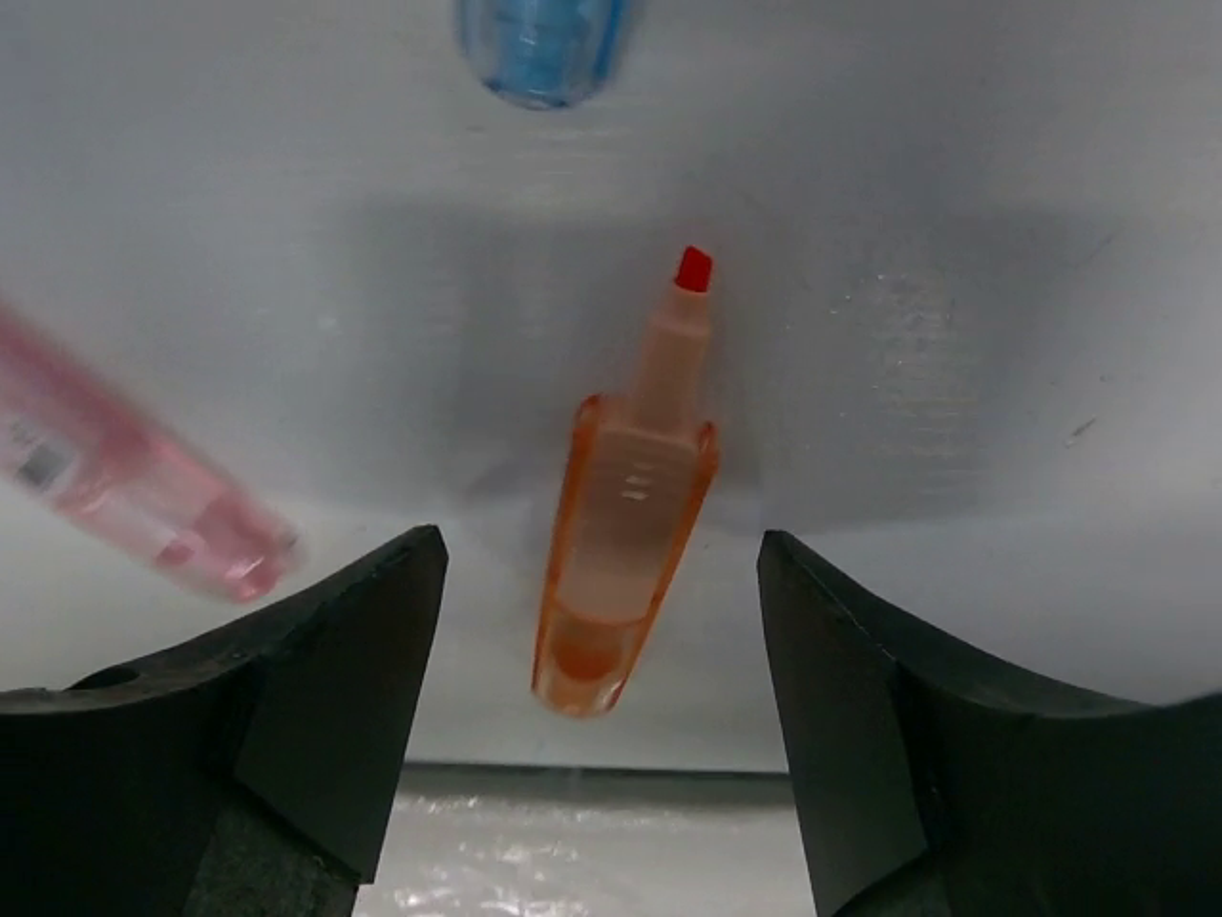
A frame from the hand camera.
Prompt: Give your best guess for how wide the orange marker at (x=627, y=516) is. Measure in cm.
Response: About 2.6 centimeters.

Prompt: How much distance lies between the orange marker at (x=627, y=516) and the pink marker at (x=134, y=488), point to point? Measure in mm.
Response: Best guess: 100 millimeters.

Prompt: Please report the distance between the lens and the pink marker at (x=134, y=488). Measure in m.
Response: Somewhere near 0.149 meters.

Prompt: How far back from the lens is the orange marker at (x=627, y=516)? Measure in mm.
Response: The depth is 141 millimeters.

